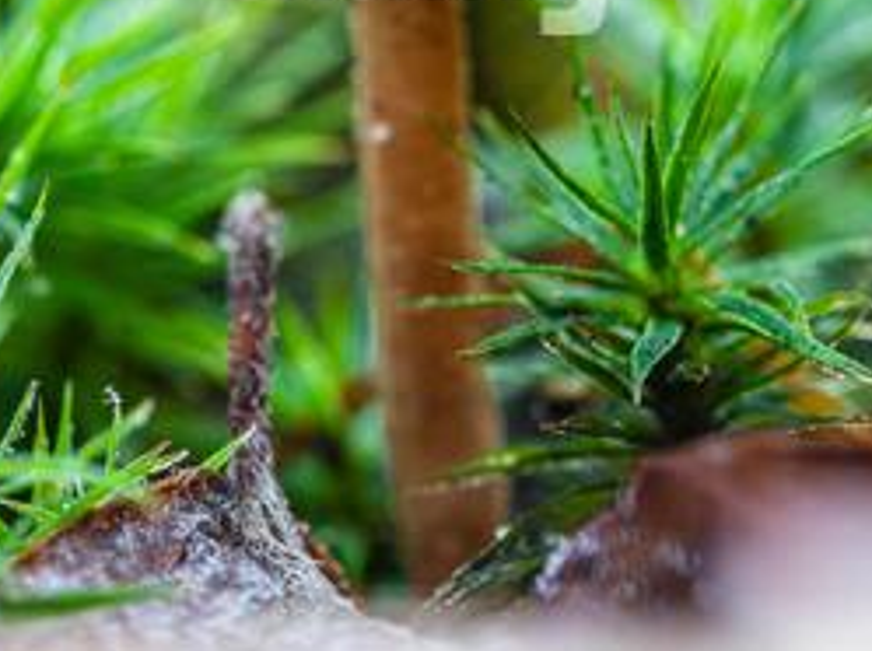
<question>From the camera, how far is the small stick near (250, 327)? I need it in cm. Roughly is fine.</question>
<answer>About 13 cm.</answer>
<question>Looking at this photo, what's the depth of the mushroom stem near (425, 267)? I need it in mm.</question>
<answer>About 144 mm.</answer>
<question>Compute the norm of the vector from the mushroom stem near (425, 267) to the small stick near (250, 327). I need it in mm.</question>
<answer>About 19 mm.</answer>
